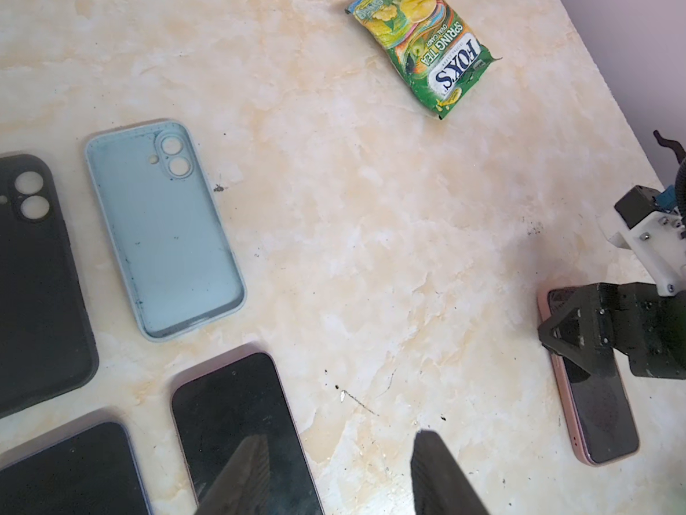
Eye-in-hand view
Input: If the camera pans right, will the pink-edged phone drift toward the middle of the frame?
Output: Yes
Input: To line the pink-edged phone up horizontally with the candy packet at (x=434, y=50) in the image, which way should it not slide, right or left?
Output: Right
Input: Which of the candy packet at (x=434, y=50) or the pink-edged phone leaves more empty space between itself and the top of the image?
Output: The pink-edged phone
